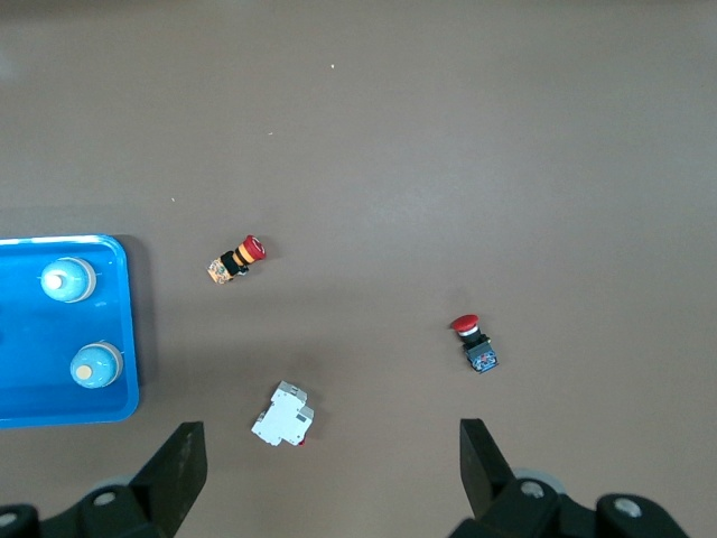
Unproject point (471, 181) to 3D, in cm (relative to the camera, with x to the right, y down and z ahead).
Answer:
(15.7, -12.8, 61.8)

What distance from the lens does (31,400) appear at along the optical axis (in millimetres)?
632

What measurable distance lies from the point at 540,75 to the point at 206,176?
1.618 feet

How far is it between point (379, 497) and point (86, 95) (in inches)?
28.36

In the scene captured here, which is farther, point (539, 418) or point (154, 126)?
point (539, 418)

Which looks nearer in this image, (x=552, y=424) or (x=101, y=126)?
(x=101, y=126)

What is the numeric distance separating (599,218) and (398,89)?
344 millimetres

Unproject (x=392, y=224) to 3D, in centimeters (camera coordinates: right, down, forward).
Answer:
(4.5, -6.6, 62.1)

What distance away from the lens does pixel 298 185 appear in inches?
24.24

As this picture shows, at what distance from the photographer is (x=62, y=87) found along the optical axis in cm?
60.2

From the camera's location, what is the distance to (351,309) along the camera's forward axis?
0.630 m

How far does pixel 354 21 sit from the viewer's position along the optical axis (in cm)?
59.9

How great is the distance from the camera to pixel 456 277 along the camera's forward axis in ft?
2.061

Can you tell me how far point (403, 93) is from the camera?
0.607 meters

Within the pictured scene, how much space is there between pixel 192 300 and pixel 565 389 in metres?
0.565

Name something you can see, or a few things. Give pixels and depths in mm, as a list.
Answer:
- tray [127, 336]: 599 mm

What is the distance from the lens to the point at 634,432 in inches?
25.54
